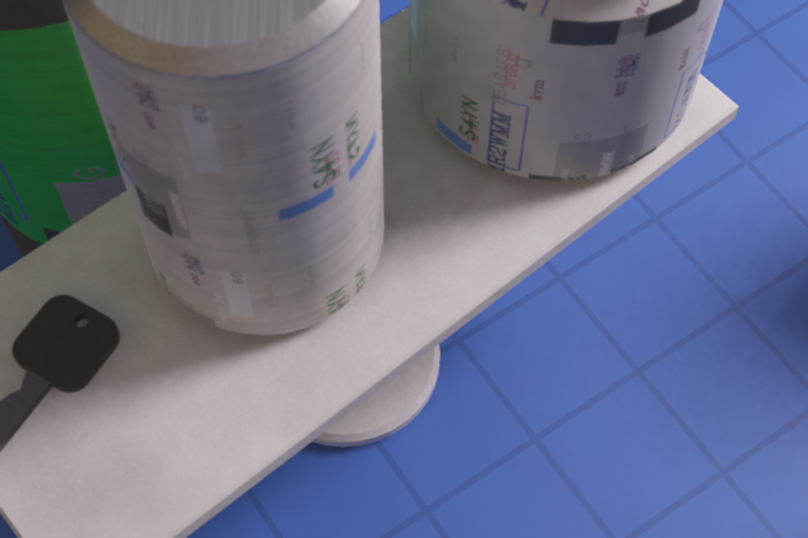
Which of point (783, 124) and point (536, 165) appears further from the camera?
point (783, 124)

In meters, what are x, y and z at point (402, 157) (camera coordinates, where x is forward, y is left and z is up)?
(0.388, 0.000, 0.033)

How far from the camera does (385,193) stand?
1.253 ft

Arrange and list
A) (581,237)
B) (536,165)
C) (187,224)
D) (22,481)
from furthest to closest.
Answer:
(581,237), (536,165), (22,481), (187,224)

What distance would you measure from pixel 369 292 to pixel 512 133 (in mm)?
59

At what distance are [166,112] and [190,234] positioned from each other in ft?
0.17

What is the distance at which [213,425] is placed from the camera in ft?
1.14

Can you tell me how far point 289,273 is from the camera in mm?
328

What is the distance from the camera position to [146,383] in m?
0.35

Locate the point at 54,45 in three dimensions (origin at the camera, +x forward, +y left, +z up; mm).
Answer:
(343, 91, 58)

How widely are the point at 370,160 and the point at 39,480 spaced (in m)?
0.12

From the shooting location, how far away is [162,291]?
14.42 inches

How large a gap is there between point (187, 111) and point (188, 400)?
0.11m

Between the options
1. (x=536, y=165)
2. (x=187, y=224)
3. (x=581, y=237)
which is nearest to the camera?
(x=187, y=224)

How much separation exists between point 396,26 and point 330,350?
0.11 m

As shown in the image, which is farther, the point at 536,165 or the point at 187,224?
the point at 536,165

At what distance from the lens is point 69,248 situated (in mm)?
373

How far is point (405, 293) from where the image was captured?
0.37 metres

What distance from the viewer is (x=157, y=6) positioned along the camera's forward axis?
0.849ft

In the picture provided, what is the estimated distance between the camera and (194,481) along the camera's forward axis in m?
0.34

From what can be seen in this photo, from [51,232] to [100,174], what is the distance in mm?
42

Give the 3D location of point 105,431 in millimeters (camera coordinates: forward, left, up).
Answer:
(346, 78, -43)

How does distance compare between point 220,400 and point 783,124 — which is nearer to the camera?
point 220,400
